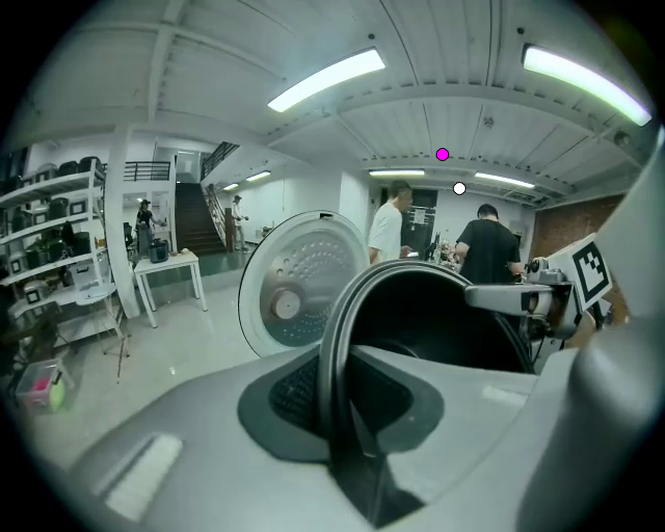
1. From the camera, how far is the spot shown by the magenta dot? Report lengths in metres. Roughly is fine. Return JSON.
{"estimate_m": 2.3}
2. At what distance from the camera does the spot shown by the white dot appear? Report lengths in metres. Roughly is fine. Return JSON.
{"estimate_m": 3.3}
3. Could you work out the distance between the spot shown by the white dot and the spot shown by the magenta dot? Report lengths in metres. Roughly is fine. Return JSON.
{"estimate_m": 1.6}
